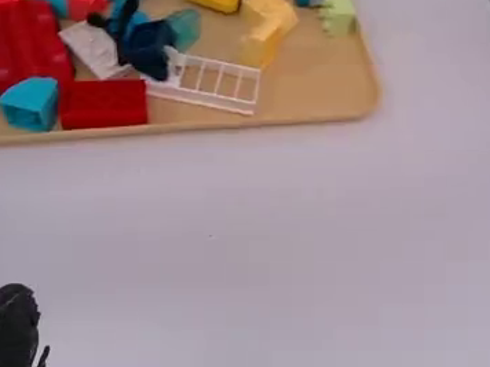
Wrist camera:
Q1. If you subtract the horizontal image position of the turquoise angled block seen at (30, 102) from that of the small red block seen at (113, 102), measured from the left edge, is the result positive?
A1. Yes

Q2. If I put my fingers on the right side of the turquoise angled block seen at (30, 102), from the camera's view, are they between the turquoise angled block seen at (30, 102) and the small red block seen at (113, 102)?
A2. Yes

